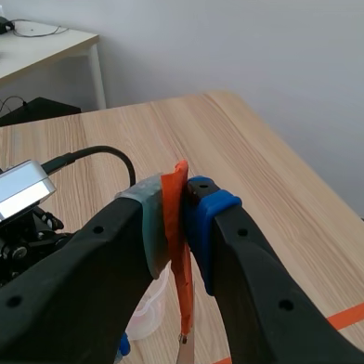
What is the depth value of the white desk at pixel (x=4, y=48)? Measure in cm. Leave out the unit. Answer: 121.1
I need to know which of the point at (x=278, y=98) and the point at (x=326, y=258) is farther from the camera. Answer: point at (x=278, y=98)
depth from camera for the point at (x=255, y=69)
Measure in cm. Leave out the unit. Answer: 108.8
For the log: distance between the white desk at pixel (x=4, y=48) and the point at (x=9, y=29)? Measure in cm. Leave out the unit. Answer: 17.9
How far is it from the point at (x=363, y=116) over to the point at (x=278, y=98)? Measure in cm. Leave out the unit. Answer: 25.8
